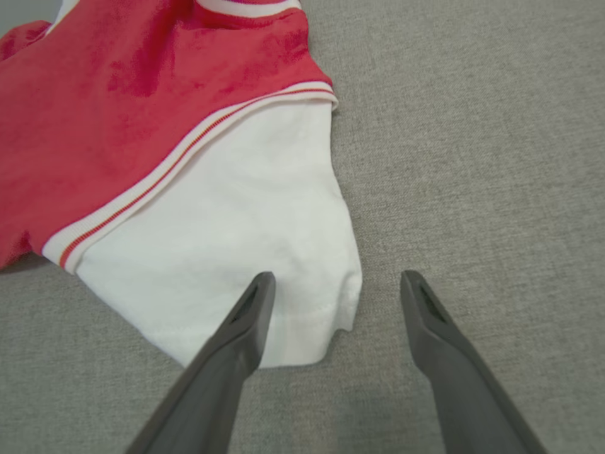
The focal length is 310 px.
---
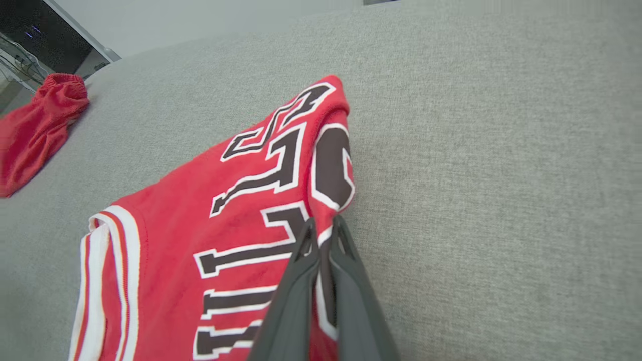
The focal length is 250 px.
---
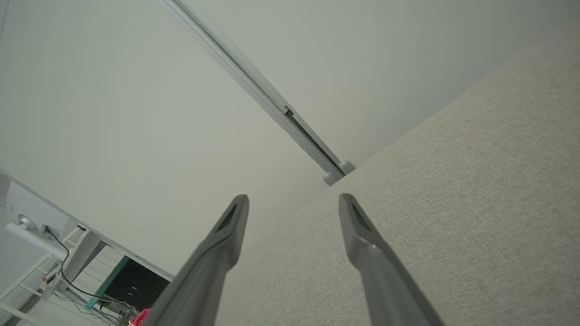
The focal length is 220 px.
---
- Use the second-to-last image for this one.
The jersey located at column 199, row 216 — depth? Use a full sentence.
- The camera sees the jersey located at column 199, row 216 at a depth of 13.1 cm.
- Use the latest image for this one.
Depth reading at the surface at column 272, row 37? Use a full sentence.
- In camera coordinates, the surface at column 272, row 37 has a depth of 60.3 cm.
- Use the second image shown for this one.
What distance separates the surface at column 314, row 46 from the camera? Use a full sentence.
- The distance between the camera and the surface at column 314, row 46 comes out to 25.7 cm.
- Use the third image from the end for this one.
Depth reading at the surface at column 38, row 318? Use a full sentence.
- The camera is separated from the surface at column 38, row 318 by 15.0 cm.
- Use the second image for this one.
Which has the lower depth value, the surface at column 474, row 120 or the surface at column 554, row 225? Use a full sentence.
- Depth-wise, of the surface at column 474, row 120 and the surface at column 554, row 225, the nearer is the surface at column 554, row 225.
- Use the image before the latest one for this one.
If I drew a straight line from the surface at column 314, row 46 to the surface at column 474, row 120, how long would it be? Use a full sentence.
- Going straight from the surface at column 314, row 46 to the surface at column 474, row 120 covers 17.7 cm.
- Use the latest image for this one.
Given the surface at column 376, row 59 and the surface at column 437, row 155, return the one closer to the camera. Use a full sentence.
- The surface at column 376, row 59 and the surface at column 437, row 155 differ in depth, and the closer of them is the surface at column 437, row 155.
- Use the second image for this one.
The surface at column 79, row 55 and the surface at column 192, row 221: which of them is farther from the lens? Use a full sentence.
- Looking at the surface at column 79, row 55 and the surface at column 192, row 221, the one further back is the surface at column 79, row 55.
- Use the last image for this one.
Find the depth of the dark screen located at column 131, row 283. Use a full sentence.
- The range from the camera to the dark screen located at column 131, row 283 is 147.1 cm.
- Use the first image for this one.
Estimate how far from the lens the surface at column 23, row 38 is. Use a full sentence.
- Relative to the camera, the surface at column 23, row 38 sits at a depth of 25.0 cm.
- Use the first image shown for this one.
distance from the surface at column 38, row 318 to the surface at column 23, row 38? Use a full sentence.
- The Euclidean distance from the surface at column 38, row 318 to the surface at column 23, row 38 measures 23.7 cm.
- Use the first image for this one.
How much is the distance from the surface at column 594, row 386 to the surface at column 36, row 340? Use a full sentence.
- Taking depth into account, the surface at column 594, row 386 and the surface at column 36, row 340 are 21.6 cm apart.
